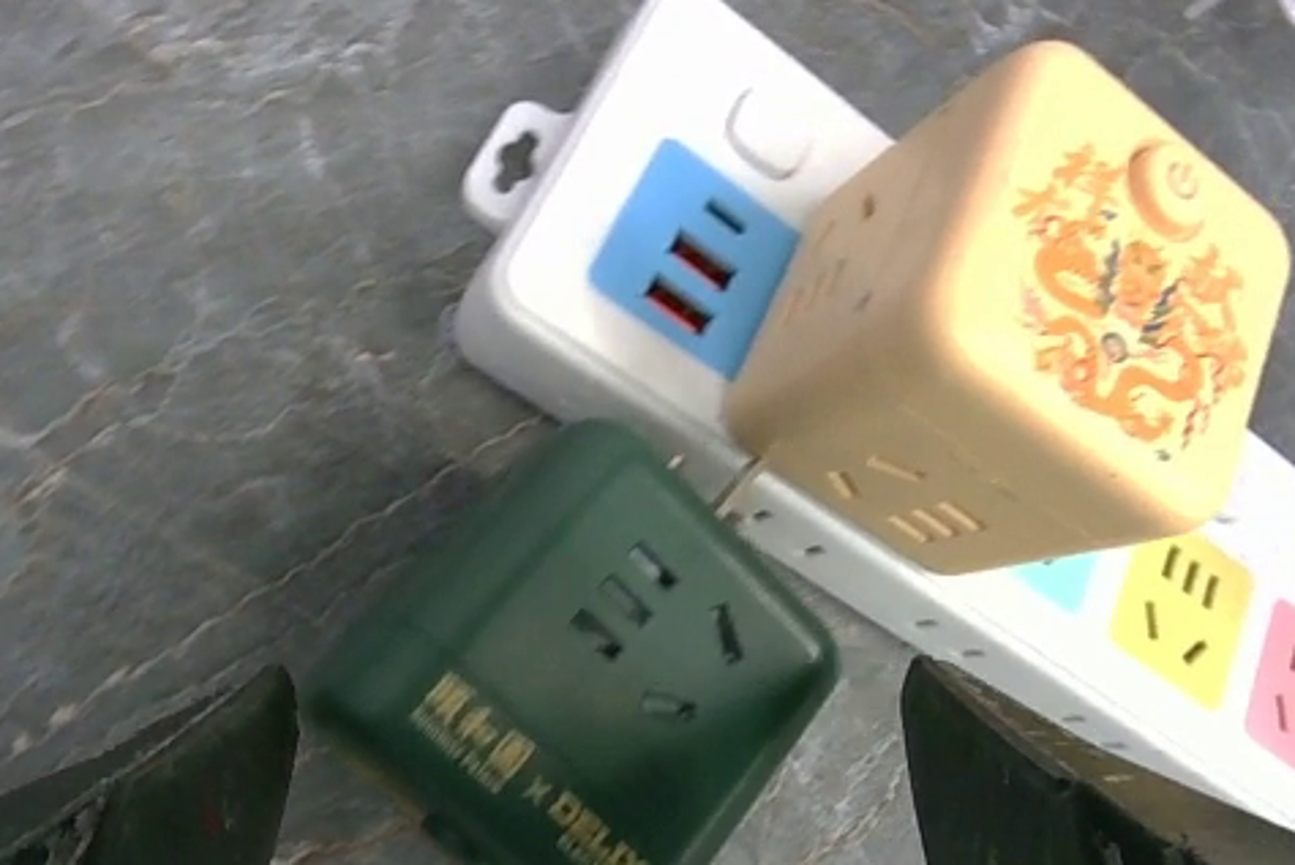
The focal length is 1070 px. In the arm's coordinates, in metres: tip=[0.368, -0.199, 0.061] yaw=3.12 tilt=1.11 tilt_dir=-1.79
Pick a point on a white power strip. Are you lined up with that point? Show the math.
White power strip: pixel (693, 75)
Spot straight below the gripper: (597, 692)
Error right in the picture: about 0.025 m
Error up in the picture: about 0.112 m
Picture right, in the arm's axes = (cos(yaw), sin(yaw)) = (cos(3.12), sin(3.12)) = (-1.000, 0.022)
Picture up, in the arm's axes = (-sin(yaw), cos(yaw)) = (-0.022, -1.000)
Move = error right * picture right + error up * picture up = 0.025 * (-1.000, 0.022) + 0.112 * (-0.022, -1.000) = (-0.027, -0.111) m
New position = tip + move = (0.368, -0.199) + (-0.027, -0.111) = (0.341, -0.310) m
Distance to move = sqrt((-0.027)^2 + (-0.111)^2) = 0.114 m
Lined up (within 0.02 m)? 0.114 >= 0.02, so no
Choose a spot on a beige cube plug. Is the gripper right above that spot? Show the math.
Beige cube plug: pixel (1010, 356)
Spot straight below the gripper: (597, 692)
Error right in the picture: about 0.042 m
Error up in the picture: about 0.041 m
Picture right, in the arm's axes = (cos(yaw), sin(yaw)) = (cos(3.12), sin(3.12)) = (-1.000, 0.022)
Picture up, in the arm's axes = (-sin(yaw), cos(yaw)) = (-0.022, -1.000)
Move = error right * picture right + error up * picture up = 0.042 * (-1.000, 0.022) + 0.041 * (-0.022, -1.000) = (-0.043, -0.040) m
New position = tip + move = (0.368, -0.199) + (-0.043, -0.040) = (0.325, -0.239) m
Distance to move = sqrt((-0.043)^2 + (-0.040)^2) = 0.059 m
Lined up (within 0.02 m)? 0.059 >= 0.02, so no
